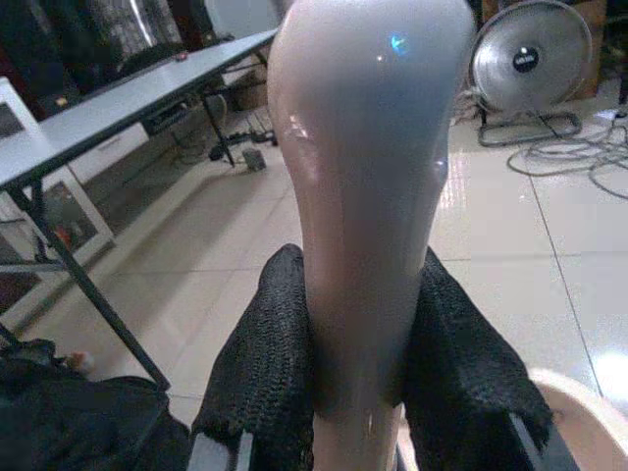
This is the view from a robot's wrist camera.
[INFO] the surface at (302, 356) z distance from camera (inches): 2.4
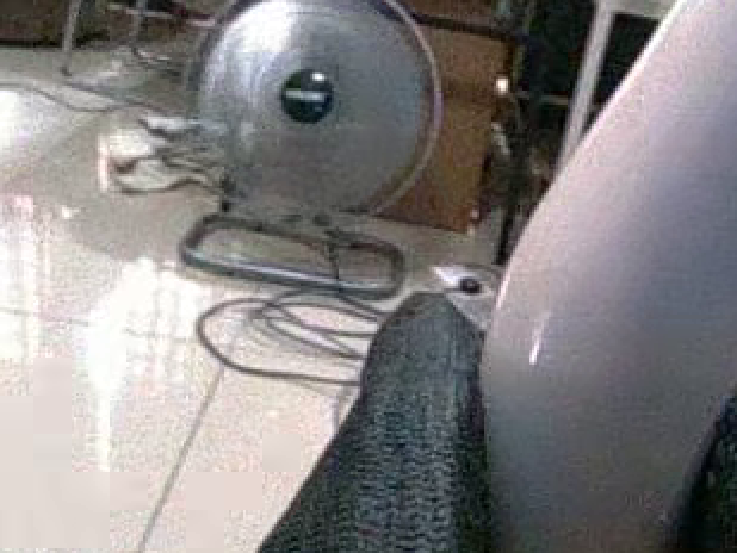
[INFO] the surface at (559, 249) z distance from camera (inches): 2.9
